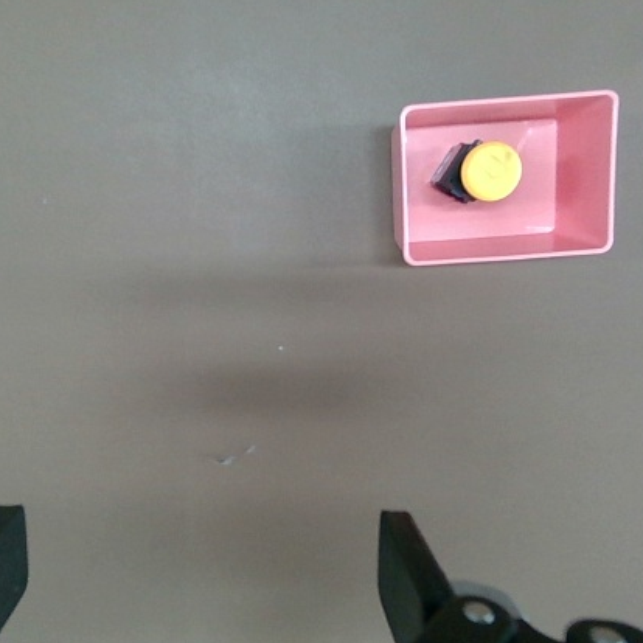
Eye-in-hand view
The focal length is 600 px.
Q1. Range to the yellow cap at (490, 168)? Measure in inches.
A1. Looks like 15.7 inches.

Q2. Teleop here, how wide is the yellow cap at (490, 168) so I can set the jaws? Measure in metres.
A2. 0.040 metres wide.

